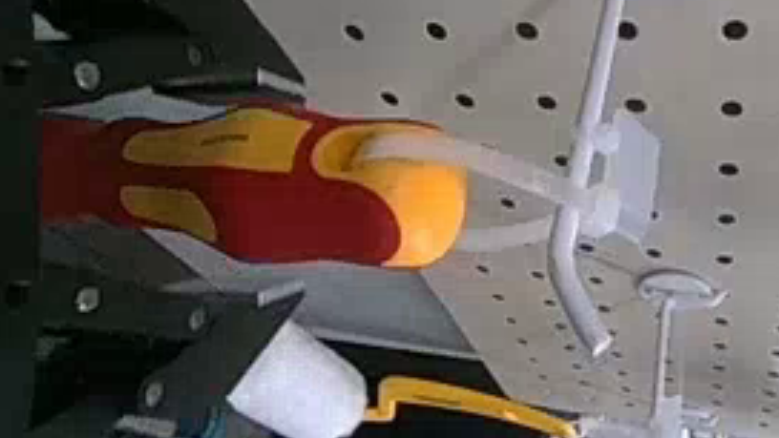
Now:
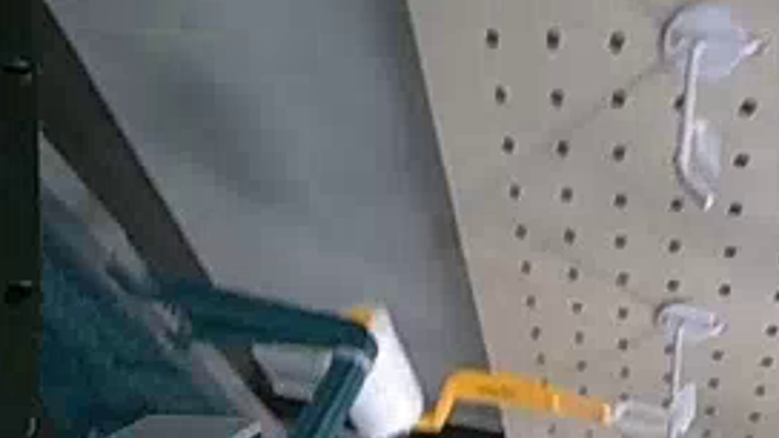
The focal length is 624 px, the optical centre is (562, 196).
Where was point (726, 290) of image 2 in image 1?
[726, 259]
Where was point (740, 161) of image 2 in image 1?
[731, 109]
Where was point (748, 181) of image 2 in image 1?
[746, 132]
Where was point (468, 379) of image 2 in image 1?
[404, 384]
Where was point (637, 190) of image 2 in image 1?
hidden
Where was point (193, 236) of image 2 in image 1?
hidden
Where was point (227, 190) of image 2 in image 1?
hidden
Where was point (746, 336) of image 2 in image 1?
[756, 303]
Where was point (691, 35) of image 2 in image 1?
out of view
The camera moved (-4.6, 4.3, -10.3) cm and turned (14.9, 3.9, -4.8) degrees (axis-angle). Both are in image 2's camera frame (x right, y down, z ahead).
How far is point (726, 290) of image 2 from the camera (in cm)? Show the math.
Same point in image 1: (726, 259)
Lens distortion: small
Corrected for the turn = (726, 259) rotated by (-14.9, -3.9, 4.8) degrees = (677, 442)
Parallax in y = 442 - 290 = 152 px
Pixels from centre = 442 - 196 = 246 px
Depth = (focal length * move down - pixels from centre * move ahead) / parallax = (624 * 4.3 - 246 * (-10.3)) / 152 = (2683.2 - (-2533.8)) / 152 = 5217 / 152 = 34.3 cm
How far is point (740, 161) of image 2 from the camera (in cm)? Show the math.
Same point in image 1: (731, 109)
Lens distortion: small
Corrected for the turn = (731, 109) rotated by (-14.9, -3.9, 4.8) degrees = (686, 285)
Parallax in y = 285 - 161 = 124 px
Pixels from centre = 285 - 196 = 89 px
Depth = (focal length * move down - pixels from centre * move ahead) / parallax = (624 * 4.3 - 89 * (-10.3)) / 124 = (2683.2 - (-916.7)) / 124 = 3599.9 / 124 = 29.0 cm
